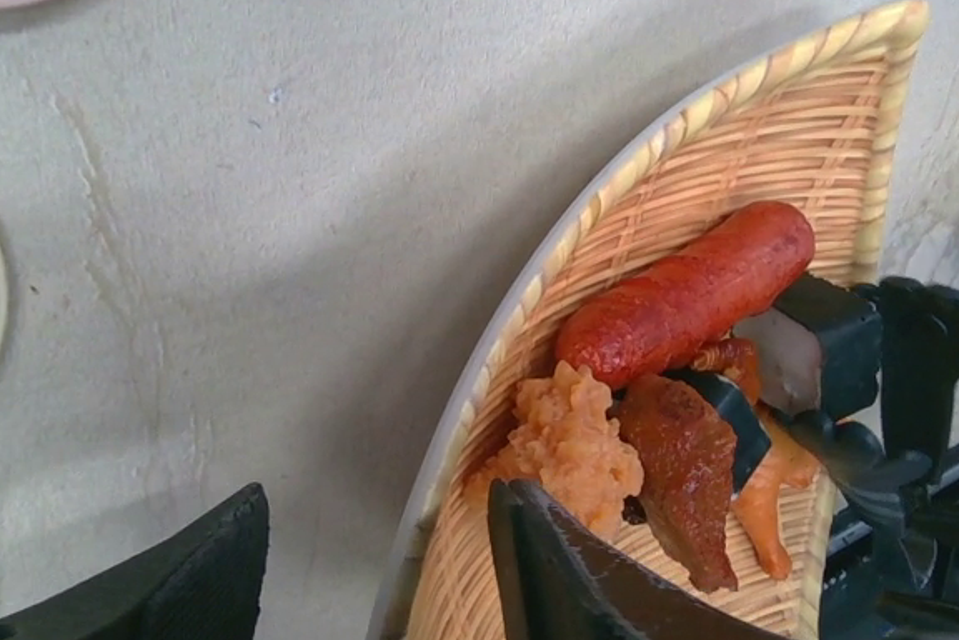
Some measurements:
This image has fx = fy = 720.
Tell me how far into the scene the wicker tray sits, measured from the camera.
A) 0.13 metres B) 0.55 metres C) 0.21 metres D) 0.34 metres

C) 0.21 metres

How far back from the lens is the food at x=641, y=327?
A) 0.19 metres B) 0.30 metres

A) 0.19 metres

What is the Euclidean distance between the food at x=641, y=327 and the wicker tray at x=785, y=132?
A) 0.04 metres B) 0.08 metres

B) 0.08 metres

